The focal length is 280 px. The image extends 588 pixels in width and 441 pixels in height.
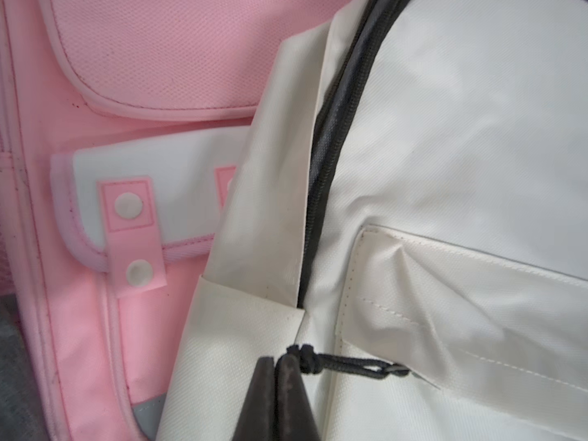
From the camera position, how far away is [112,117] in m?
0.145

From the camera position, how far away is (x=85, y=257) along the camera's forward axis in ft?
0.445

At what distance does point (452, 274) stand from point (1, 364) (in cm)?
20.8

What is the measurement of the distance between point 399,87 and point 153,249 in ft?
0.475

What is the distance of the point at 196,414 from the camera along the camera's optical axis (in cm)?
13.0

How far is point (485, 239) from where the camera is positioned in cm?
13.8

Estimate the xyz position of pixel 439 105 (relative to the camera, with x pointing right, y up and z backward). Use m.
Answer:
(0.070, 0.052, -0.137)

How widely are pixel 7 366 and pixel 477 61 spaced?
25.7cm

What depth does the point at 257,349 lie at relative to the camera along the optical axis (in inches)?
5.12

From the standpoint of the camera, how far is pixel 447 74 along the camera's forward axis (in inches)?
5.34

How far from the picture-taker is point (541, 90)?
0.483 feet

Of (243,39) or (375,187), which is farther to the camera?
(243,39)

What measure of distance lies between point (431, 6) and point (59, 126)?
193mm

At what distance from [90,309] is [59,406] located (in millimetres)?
43

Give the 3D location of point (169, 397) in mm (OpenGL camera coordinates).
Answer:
(-61, -81, -133)

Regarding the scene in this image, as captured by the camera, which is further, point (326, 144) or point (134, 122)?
point (134, 122)

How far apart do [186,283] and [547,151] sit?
202 mm

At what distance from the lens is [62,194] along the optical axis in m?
0.132

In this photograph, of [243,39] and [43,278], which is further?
[243,39]

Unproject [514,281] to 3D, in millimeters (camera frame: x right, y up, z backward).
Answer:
(104, -27, -137)

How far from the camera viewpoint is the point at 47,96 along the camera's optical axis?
5.26 inches
